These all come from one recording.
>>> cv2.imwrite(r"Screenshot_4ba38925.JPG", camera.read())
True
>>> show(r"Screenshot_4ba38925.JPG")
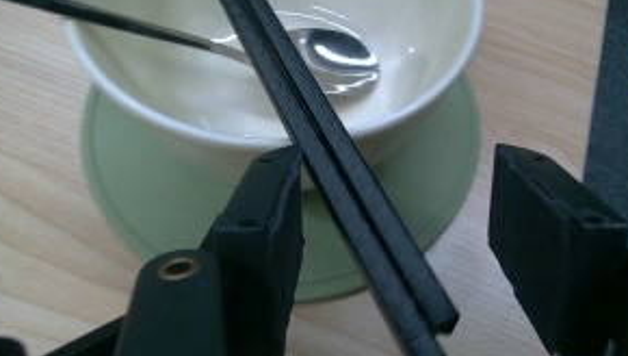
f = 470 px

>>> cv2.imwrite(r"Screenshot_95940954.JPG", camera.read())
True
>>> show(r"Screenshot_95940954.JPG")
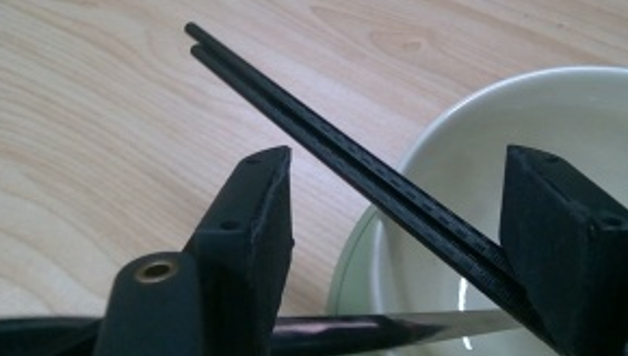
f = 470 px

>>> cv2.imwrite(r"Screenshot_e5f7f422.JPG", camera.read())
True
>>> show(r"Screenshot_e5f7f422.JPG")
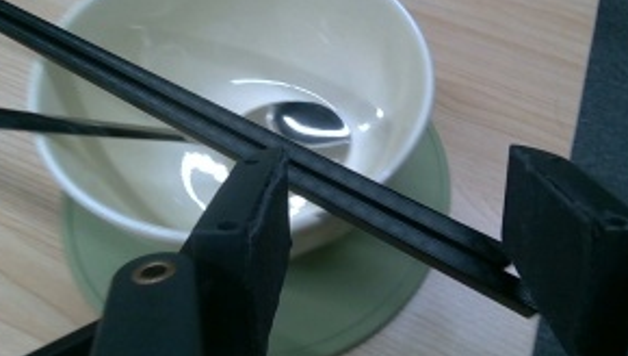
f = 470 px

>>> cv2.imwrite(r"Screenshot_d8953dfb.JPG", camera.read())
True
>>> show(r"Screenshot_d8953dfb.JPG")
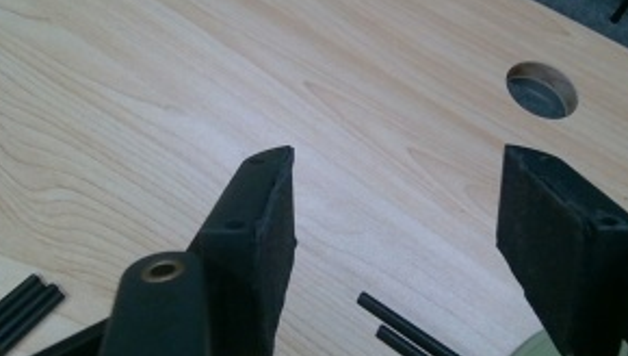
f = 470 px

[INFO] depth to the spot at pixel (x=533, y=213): 0.083 m
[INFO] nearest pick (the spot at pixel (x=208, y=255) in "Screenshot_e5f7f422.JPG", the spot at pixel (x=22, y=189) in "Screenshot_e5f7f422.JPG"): the spot at pixel (x=208, y=255) in "Screenshot_e5f7f422.JPG"
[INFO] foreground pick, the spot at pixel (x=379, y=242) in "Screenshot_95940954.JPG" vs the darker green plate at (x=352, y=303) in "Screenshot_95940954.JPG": the spot at pixel (x=379, y=242) in "Screenshot_95940954.JPG"
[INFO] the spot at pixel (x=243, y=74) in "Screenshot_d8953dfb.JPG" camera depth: 0.289 m
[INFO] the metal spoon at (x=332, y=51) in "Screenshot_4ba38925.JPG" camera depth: 0.172 m
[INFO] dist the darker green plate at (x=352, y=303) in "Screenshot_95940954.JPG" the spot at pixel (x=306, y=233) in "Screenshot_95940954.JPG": 0.034 m
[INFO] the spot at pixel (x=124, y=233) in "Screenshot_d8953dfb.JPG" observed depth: 0.236 m
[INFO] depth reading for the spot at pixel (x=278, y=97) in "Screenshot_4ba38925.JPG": 0.102 m
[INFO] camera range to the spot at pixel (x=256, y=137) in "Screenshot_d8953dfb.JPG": 0.267 m
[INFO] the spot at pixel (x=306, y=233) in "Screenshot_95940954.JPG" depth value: 0.193 m
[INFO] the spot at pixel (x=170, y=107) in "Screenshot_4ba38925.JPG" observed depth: 0.166 m
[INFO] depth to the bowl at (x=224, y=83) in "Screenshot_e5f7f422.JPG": 0.203 m
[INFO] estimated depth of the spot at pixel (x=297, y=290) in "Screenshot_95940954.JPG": 0.183 m
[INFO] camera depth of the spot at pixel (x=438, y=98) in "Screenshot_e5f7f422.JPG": 0.229 m
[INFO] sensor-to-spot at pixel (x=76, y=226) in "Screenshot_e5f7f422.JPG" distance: 0.193 m
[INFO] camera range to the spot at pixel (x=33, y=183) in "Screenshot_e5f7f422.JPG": 0.207 m
